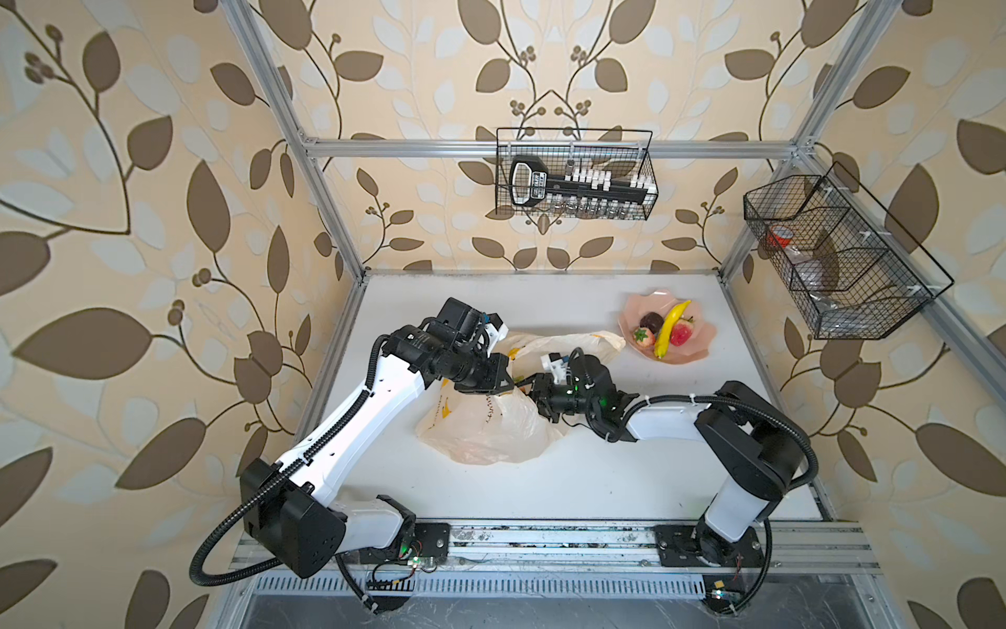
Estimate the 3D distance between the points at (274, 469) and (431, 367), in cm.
20.6
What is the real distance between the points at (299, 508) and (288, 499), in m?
0.016
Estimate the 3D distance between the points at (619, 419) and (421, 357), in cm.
36.4
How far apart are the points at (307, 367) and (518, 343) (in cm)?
57.6
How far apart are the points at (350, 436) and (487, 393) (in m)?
0.244
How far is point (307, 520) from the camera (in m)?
0.384
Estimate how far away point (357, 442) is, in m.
0.444
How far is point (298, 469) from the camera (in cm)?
41.1
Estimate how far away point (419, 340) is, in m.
0.531
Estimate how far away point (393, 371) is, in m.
0.499
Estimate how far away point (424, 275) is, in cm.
122.9
